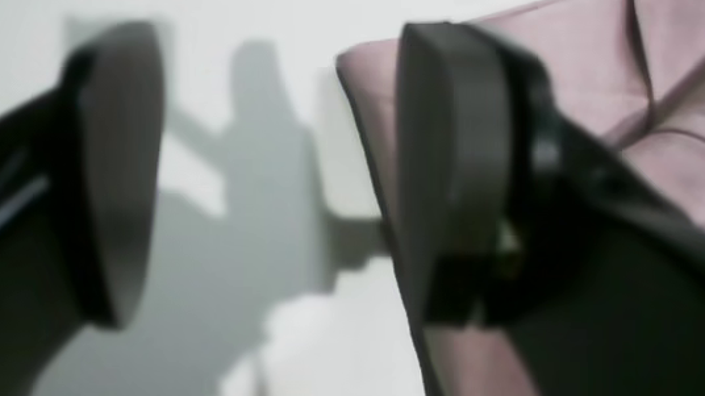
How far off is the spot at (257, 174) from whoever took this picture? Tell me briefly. Around 27 centimeters.
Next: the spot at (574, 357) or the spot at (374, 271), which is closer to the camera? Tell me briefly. That would be the spot at (574, 357).
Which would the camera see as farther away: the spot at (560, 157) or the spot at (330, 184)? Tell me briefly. The spot at (330, 184) is further away.
